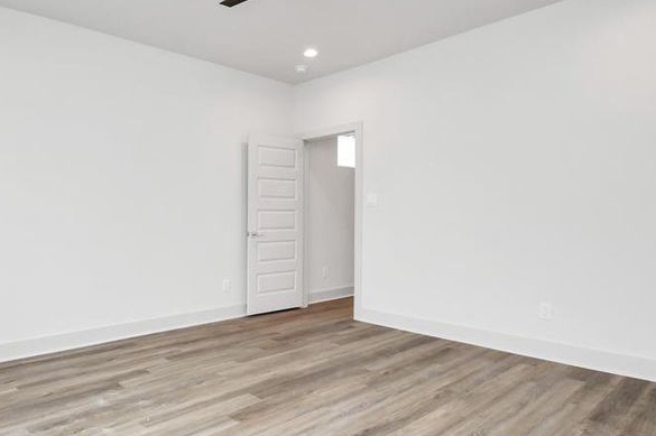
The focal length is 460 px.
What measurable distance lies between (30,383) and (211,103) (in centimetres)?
331

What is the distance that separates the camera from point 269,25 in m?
4.11

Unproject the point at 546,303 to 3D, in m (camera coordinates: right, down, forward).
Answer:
(1.76, 0.70, 4.13)

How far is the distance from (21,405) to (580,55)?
4.77 metres

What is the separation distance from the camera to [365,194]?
5.31 metres

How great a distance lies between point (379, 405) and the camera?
9.71ft

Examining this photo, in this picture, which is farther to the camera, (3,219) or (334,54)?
(334,54)

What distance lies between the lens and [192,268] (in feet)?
15.9

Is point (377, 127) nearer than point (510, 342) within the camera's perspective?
No

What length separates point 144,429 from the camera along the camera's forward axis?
245cm

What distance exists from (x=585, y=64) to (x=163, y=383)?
4023mm

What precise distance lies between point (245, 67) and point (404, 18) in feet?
6.49

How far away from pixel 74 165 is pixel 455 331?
3.86 meters

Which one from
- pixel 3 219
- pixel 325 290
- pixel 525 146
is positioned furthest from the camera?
pixel 325 290

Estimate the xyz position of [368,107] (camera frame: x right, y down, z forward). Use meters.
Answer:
(0.42, -1.24, 5.32)

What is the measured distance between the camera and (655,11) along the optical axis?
12.1ft

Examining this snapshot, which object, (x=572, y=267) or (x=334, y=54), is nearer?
(x=572, y=267)

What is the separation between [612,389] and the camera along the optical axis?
3.45 metres

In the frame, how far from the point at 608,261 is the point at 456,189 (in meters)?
1.34

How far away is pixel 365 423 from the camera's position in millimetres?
2691

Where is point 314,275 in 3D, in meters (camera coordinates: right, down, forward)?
(-0.21, 0.77, 6.32)

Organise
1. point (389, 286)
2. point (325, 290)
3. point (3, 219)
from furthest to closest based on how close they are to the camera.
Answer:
point (325, 290) → point (389, 286) → point (3, 219)

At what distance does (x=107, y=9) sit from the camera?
3.65m
